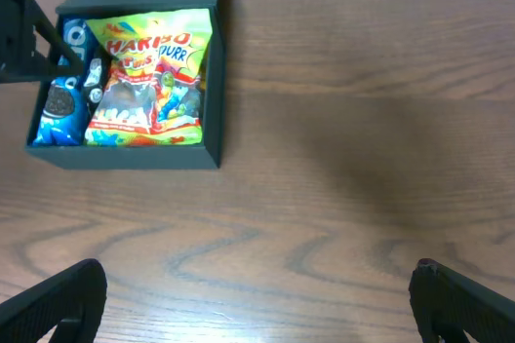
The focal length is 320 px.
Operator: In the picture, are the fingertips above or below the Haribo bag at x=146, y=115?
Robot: Below.
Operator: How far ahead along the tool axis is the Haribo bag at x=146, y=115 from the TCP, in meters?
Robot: 0.250 m.
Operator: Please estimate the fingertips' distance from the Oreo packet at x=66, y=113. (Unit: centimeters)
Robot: 32.7 cm.
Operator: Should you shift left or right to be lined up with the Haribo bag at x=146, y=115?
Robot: Left.
